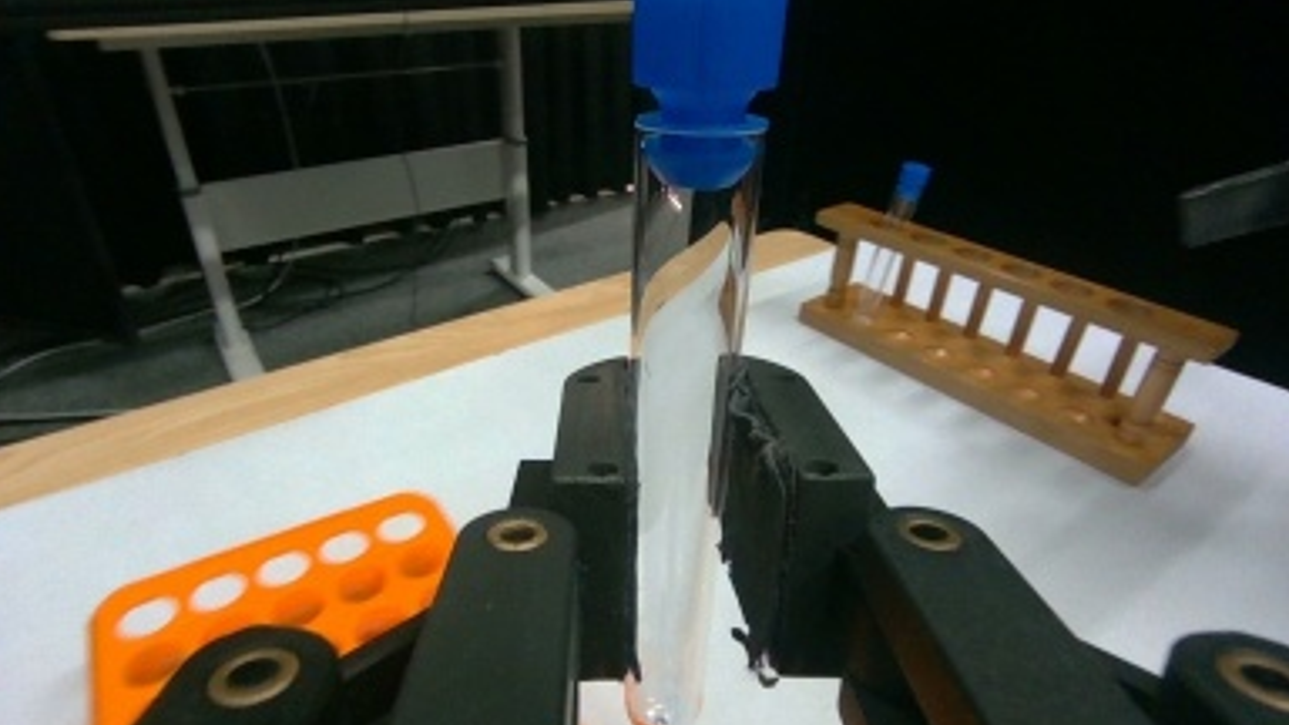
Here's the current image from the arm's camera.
In the frame, is the blue-capped test tube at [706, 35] to the right or to the left of the wooden rack at [1112, 427]?
1: right 2: left
Answer: 2: left
The blue-capped test tube is fixed. To meet it, should the wooden rack at [1112, 427] go farther from the camera or closer to the camera? Pick one of those two.
1: farther 2: closer
Answer: 2: closer
Which way in the image, up or down, should the robot move the wooden rack at [1112, 427] to put it at the blue-capped test tube?
1: down 2: up
Answer: 2: up
Is the wooden rack at [1112, 427] over 200 mm wide?
1: Yes 2: No
Answer: 2: No
